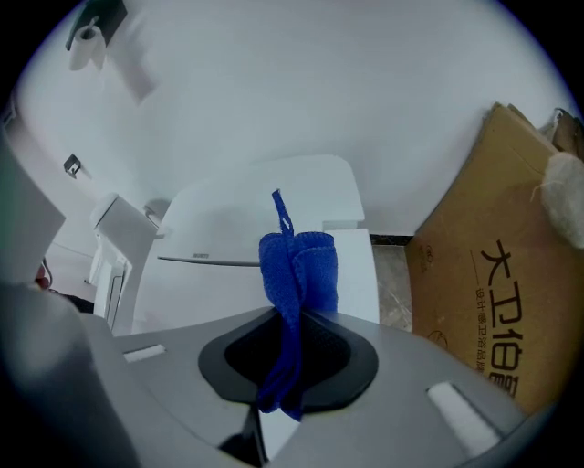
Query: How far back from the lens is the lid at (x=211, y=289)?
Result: I'd say 0.152 m.
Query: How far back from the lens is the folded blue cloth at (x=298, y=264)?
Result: I'd say 0.104 m.
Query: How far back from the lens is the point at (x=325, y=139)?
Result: I'd say 0.285 m.
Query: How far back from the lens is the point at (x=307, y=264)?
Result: I'd say 0.107 m.
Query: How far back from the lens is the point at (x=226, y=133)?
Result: I'd say 0.295 m.
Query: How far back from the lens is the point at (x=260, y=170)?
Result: I'd say 0.240 m.
